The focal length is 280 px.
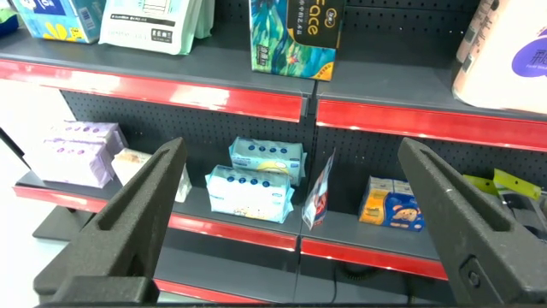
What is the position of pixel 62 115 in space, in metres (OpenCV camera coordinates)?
(-0.815, -0.166, 1.091)

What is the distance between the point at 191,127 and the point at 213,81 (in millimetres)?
439

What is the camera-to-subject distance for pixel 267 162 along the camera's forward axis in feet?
2.492

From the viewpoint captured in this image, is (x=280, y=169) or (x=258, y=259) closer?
(x=280, y=169)

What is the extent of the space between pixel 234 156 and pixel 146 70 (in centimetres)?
34.5

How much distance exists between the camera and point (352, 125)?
42.4 centimetres

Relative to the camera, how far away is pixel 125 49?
54.4 centimetres

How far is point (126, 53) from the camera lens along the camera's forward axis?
1.735ft

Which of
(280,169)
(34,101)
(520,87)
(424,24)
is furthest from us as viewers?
(34,101)

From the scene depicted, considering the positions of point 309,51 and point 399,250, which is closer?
point 309,51

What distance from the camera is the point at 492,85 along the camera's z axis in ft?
1.244

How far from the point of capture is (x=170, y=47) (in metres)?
0.509

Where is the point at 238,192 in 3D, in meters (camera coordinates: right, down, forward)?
(-0.085, 0.085, 0.699)

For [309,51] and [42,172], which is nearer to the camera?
[309,51]

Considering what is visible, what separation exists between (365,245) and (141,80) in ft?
1.988

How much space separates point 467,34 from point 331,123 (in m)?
0.302

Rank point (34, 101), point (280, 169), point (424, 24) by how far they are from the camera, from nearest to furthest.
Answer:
point (424, 24), point (280, 169), point (34, 101)

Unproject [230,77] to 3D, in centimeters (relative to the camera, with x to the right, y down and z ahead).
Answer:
(-6.8, -13.0, 45.7)

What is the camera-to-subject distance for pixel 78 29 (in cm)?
54.9

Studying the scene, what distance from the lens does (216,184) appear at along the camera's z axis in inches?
27.84

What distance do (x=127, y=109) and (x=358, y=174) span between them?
2.388ft

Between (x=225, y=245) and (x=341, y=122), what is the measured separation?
83.4cm

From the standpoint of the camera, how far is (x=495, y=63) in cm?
36.5
